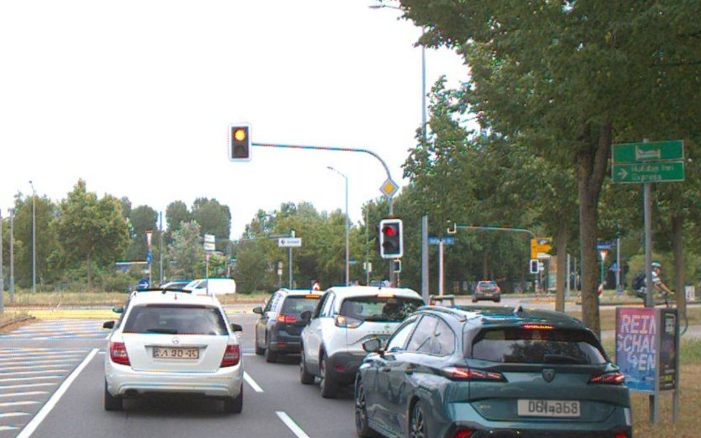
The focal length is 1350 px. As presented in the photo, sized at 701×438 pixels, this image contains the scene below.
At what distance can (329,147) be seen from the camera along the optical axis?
3660cm

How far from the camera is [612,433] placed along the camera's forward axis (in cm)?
1160

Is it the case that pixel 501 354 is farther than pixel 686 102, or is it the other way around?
pixel 686 102

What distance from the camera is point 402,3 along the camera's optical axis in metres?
18.6

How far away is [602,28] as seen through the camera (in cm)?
1823

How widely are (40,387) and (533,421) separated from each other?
1070 cm

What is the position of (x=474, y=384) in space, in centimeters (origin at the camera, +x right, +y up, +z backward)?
(103, -132, -1142)

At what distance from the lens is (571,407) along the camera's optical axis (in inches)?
456

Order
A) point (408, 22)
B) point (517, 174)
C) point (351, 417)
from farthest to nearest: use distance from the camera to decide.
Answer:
point (517, 174) → point (408, 22) → point (351, 417)

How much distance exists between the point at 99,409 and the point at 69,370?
706 cm

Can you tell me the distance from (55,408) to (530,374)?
7498 millimetres

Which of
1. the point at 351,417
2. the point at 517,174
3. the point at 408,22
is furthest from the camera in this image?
the point at 517,174

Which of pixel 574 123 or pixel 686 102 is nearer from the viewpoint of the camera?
pixel 686 102

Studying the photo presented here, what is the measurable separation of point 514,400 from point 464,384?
0.43 metres

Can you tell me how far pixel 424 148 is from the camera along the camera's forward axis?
1143 inches

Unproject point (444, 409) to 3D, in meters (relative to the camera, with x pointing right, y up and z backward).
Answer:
(0.81, -1.56, -11.67)

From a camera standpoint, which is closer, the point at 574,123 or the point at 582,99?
the point at 582,99

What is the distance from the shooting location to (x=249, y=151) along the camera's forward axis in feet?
119

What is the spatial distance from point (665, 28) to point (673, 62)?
75 centimetres

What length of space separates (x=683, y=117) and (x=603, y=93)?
2079mm

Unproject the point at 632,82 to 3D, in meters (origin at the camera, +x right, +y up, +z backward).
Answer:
(3.39, 1.56, -17.03)

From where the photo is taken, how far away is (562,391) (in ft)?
37.4

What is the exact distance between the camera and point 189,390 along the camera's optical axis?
16.1 m
